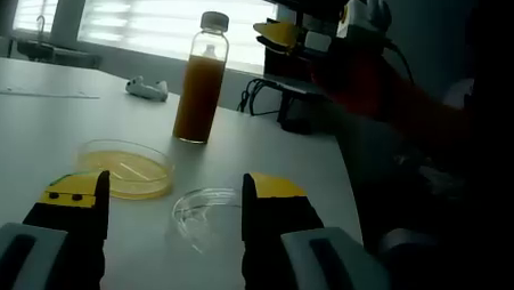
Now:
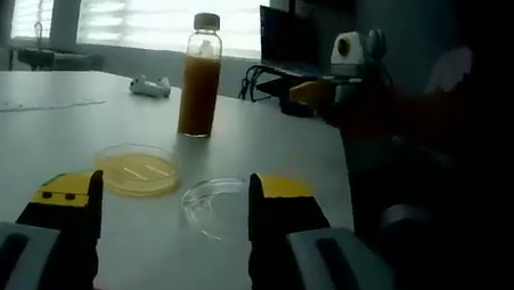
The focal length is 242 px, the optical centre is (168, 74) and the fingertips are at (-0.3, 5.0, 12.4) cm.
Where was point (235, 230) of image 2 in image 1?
[229, 245]
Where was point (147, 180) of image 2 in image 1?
[137, 182]
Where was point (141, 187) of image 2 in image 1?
[131, 189]
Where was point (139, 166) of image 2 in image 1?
[130, 165]
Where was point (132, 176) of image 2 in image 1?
[122, 176]
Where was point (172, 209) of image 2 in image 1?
[163, 215]
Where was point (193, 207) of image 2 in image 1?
[185, 217]
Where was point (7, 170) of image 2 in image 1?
out of view
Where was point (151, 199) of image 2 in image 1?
[140, 202]
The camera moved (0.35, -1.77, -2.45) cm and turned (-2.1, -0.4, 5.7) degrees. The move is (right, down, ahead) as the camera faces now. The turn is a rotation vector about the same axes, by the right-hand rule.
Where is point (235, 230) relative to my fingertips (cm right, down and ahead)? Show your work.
Same point in image 1: (229, 245)
Lens distortion: too large to triangulate
Estimated depth ~ 18.0 cm
Right of the camera ~ 6.1 cm
Down from the camera ~ 14.1 cm
From the fingertips = (right, down, depth) - fingertips = (6.1, 14.1, 18.0) - (-0.3, 5.0, 12.4) = (6.4, 9.1, 5.6) cm
Between the fingers? no
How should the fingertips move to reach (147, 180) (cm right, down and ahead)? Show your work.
Same point in image 1: (137, 182)
Lens distortion: small
With the camera's turn undone = (137, 182) rotated by (2.1, 0.4, -5.7) degrees = (149, 174)
Shift in y = 174 - 180 = -6 px, too small to triangulate
Estimated depth ~ 25.7 cm
Right of the camera ~ -2.4 cm
Down from the camera ~ 12.1 cm
From the fingertips = (right, down, depth) - fingertips = (-2.4, 12.1, 25.7) - (-0.3, 5.0, 12.4) = (-2.1, 7.1, 13.3) cm
Between the fingers? no
